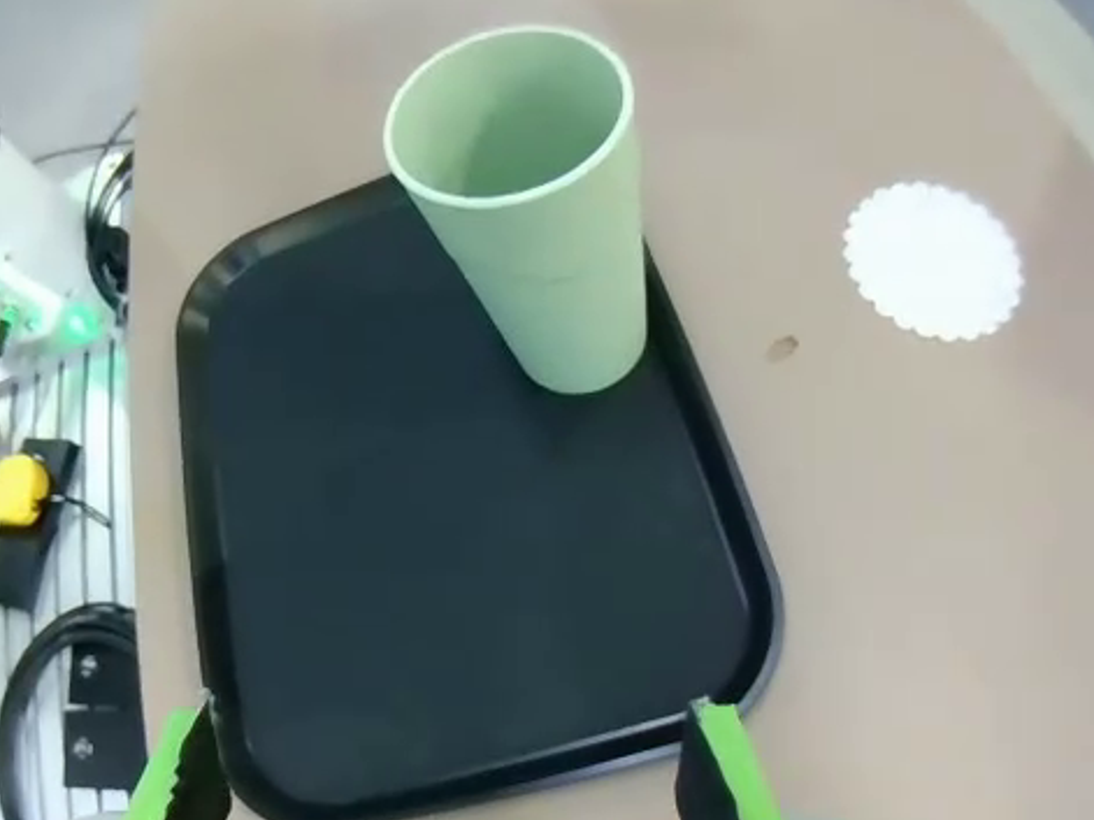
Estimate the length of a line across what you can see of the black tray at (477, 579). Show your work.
Actual span ≈ 26.3 cm
Edge pixels: (192, 549), (715, 418)
Span in pixels = √((715 − 192)² + (549 − 418)²) = 539 px
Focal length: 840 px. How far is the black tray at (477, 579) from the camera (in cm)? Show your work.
Distance = focal length × actual span / span in pixels = 840 × 26.3 / 539 = 41.0 cm
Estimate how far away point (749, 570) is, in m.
0.34
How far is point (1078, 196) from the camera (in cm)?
34.1
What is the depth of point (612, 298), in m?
0.32
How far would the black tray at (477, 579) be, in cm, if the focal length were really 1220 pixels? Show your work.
Distance = focal length × actual span / span in pixels = 1220 × 26.3 / 539 = 59.5 cm
